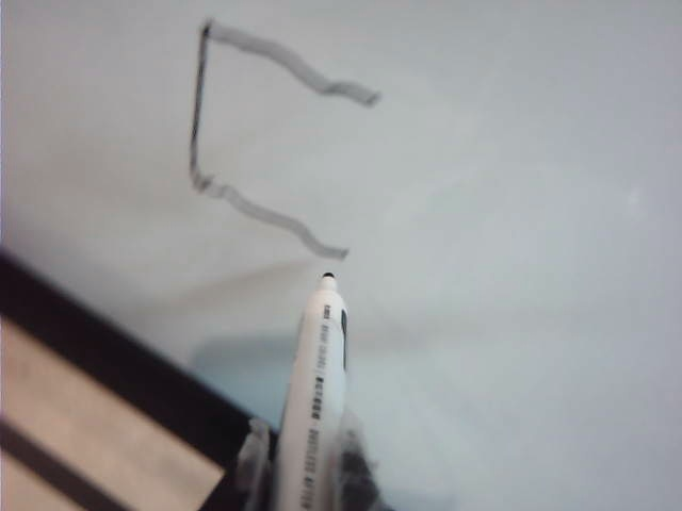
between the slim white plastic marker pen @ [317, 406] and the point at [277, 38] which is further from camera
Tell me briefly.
Looks like the point at [277, 38].
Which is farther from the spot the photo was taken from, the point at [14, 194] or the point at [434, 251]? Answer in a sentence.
I think the point at [14, 194].
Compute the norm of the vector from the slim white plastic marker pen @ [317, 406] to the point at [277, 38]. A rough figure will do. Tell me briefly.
Estimated: 127 mm.
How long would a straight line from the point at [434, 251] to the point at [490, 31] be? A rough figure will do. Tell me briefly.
Just about 76 mm.
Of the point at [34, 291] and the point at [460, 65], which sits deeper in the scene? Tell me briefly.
the point at [34, 291]
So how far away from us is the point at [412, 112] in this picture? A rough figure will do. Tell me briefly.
159 mm or so.
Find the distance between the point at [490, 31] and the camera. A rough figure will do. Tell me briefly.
Around 137 mm.
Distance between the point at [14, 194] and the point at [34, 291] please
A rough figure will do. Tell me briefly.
Estimated: 67 mm.
